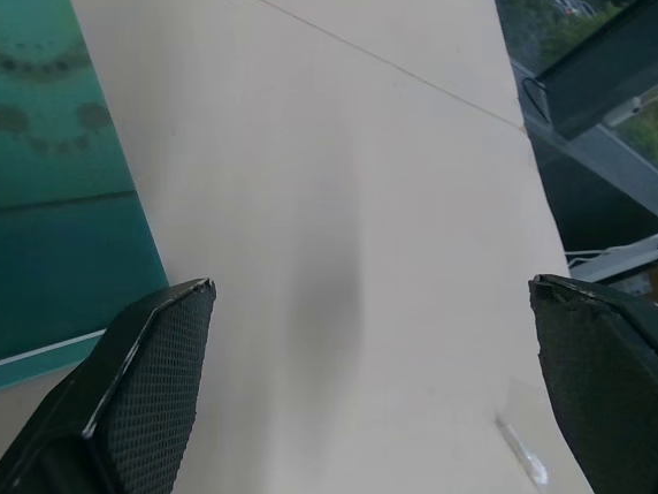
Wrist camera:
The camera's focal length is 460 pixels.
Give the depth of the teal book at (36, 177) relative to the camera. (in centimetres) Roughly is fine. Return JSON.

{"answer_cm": 9}

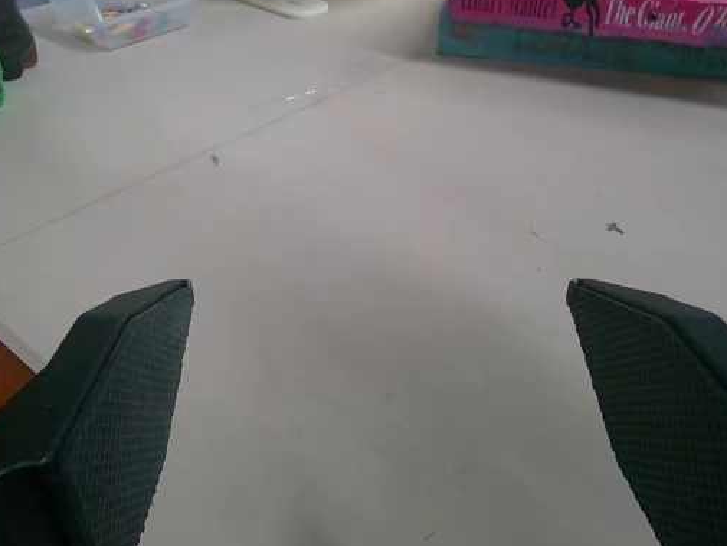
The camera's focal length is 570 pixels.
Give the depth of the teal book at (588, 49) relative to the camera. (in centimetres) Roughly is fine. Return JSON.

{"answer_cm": 40}

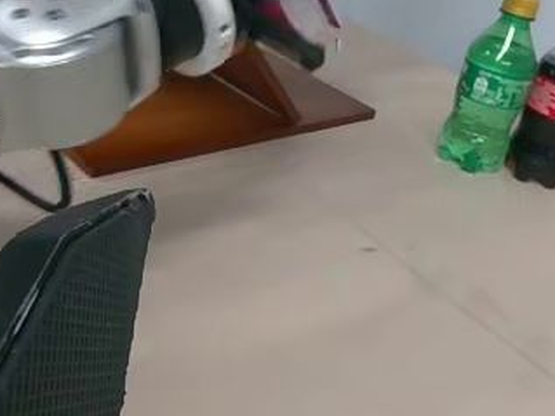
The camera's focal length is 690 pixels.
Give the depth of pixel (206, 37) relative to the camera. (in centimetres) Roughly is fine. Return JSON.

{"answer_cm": 31}

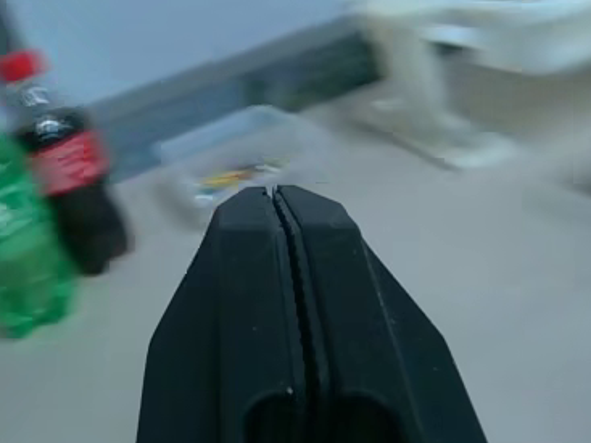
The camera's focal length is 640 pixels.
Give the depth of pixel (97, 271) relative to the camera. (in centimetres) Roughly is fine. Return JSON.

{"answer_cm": 42}

